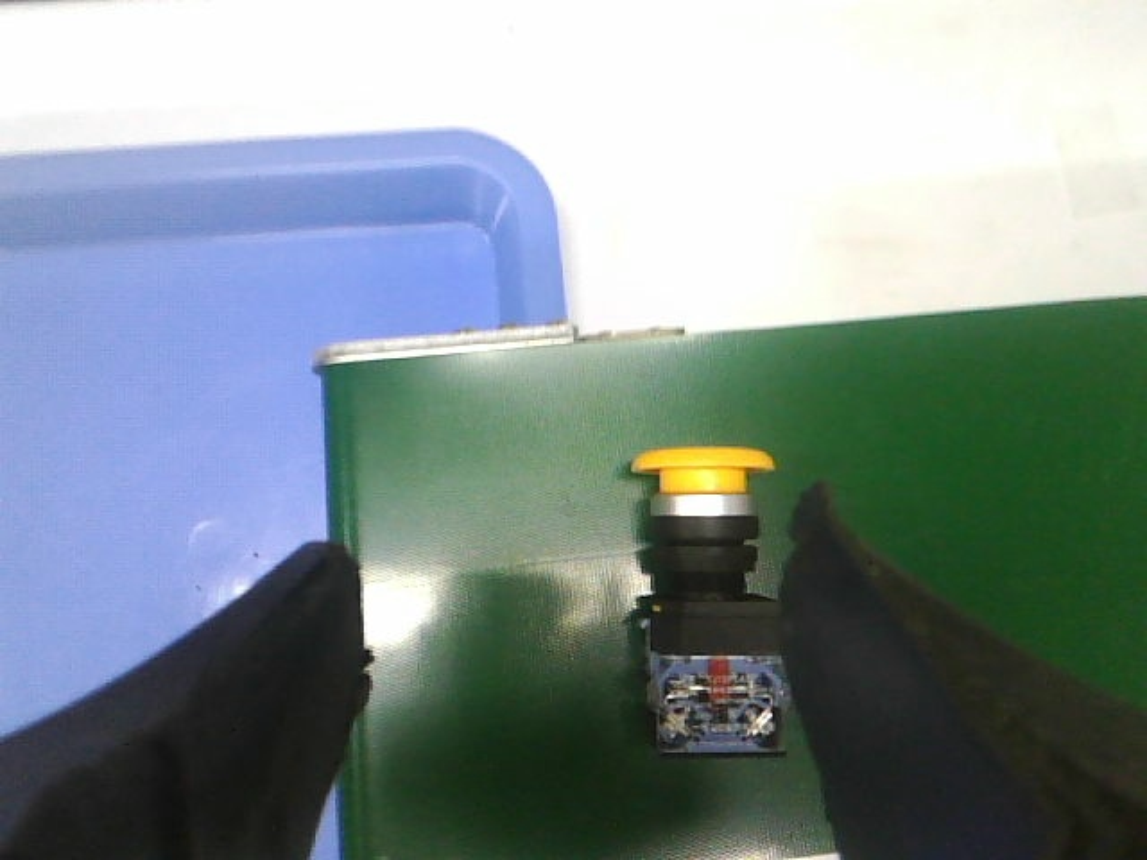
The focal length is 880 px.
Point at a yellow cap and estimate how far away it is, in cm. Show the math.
Position in the image: (690, 470)
Opposite edges: (633, 470), (771, 470)
Size in the image = 771 − 633 = 138 px
Actual size ≈ 3.8 cm
Distance = focal length × actual size ÷ size in the image = 880 × 3.8 ÷ 138 = 24.2 cm
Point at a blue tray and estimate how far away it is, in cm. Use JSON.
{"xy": [176, 278], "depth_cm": 32.8}
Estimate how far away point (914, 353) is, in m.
0.259
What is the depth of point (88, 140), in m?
0.332
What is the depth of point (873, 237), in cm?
34.0
